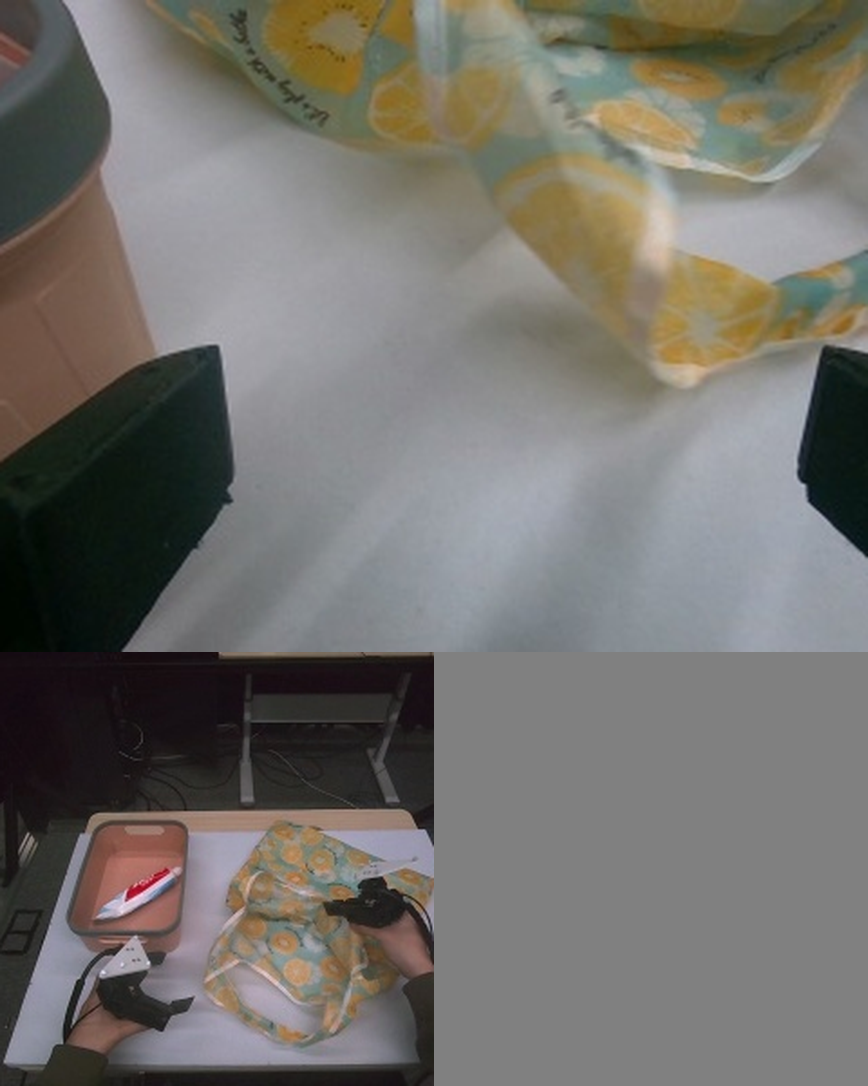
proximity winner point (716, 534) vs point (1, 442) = point (1, 442)
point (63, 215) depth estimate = 9.4 cm
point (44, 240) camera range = 9.3 cm
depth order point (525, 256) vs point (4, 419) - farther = point (525, 256)
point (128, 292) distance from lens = 12.3 cm
